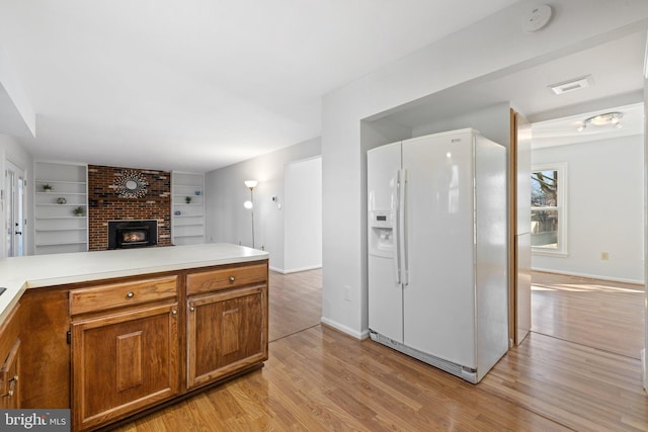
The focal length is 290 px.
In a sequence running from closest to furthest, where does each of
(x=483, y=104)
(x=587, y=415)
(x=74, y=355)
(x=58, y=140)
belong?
1. (x=74, y=355)
2. (x=587, y=415)
3. (x=483, y=104)
4. (x=58, y=140)

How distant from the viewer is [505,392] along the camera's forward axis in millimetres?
1916

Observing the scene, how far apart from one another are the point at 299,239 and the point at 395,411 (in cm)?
423

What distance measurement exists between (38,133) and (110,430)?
4654 millimetres

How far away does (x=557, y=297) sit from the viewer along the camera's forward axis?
3912mm

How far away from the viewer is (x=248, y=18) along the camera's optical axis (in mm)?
1827

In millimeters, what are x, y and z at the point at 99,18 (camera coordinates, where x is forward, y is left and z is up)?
(1810, 1405, 1237)

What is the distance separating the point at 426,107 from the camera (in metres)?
2.72

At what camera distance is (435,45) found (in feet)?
6.86

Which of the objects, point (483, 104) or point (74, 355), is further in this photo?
point (483, 104)

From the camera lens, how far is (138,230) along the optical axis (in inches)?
302

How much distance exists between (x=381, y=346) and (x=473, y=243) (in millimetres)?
1247

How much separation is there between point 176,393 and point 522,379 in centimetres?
233

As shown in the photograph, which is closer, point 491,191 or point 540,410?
point 540,410

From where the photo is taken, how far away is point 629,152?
14.9ft

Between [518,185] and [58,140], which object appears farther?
[58,140]

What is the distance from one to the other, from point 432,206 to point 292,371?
162 cm

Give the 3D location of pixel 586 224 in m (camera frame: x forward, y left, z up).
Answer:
(5.00, -4.55, -0.14)

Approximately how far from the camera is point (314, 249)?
6.09 metres

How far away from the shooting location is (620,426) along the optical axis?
5.26ft

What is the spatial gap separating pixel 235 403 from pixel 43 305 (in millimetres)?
1155

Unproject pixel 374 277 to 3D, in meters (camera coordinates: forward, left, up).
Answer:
(2.59, -0.45, -0.55)

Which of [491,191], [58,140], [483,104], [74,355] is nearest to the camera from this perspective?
[74,355]
